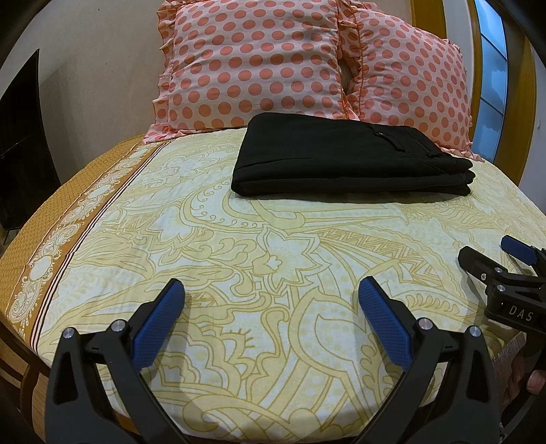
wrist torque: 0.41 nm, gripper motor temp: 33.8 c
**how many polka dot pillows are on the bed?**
two pillows

**Given 9 centimeters, is the surface at 233,221 nearer the camera than that? Return a boolean.**
False

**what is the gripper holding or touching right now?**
nothing that i can see

**distance from camera to the yellow patterned bedsheet at 273,260 in centimeters?**
13.5 centimeters.

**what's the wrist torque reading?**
the wrist torque reads 0.41 nm.

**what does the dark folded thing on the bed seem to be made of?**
it looks like it's made of soft fabric.

